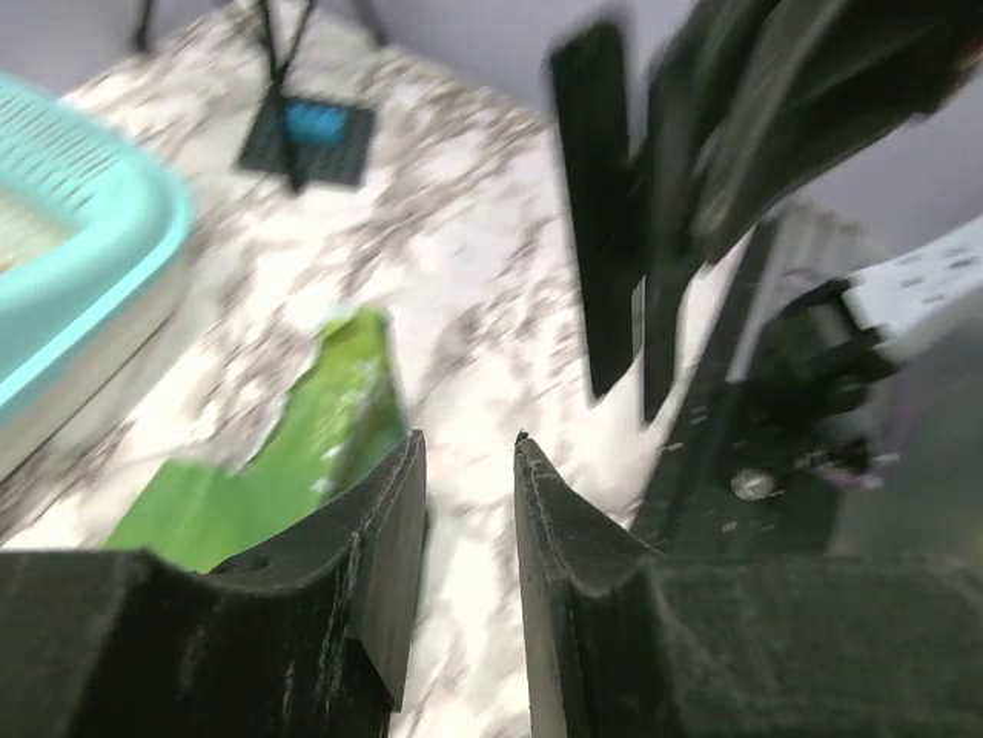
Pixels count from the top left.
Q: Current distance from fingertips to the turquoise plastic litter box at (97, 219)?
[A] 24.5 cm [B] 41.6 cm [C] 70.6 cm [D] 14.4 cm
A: B
